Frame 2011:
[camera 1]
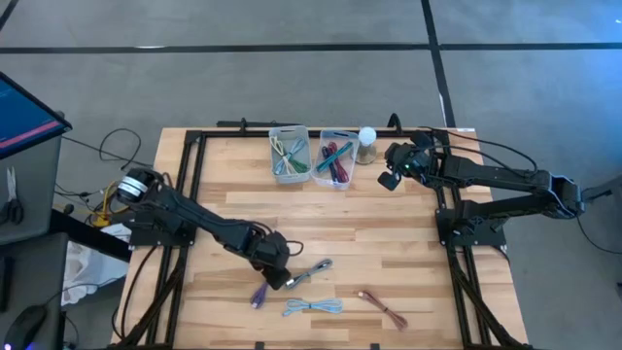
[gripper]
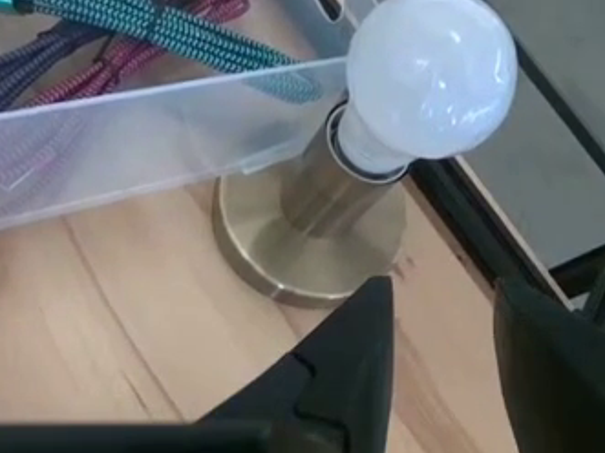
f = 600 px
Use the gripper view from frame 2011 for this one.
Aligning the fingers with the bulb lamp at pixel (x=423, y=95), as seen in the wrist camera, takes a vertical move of 20 mm up.
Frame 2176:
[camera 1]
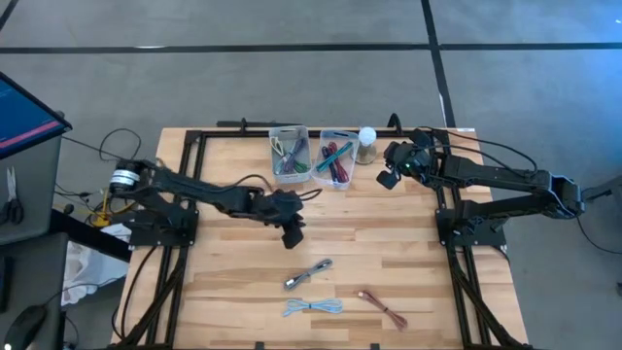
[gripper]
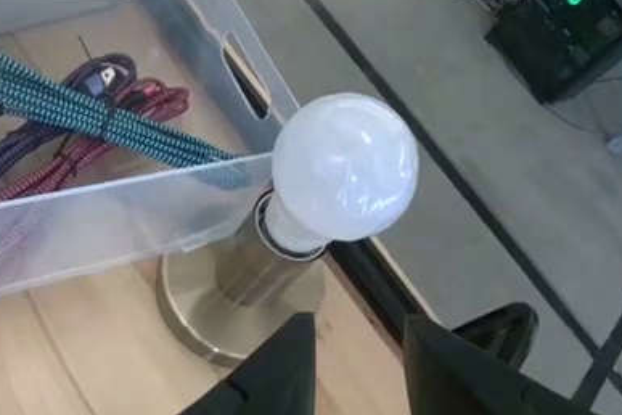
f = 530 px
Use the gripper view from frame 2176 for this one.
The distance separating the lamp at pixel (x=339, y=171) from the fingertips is 96 mm.
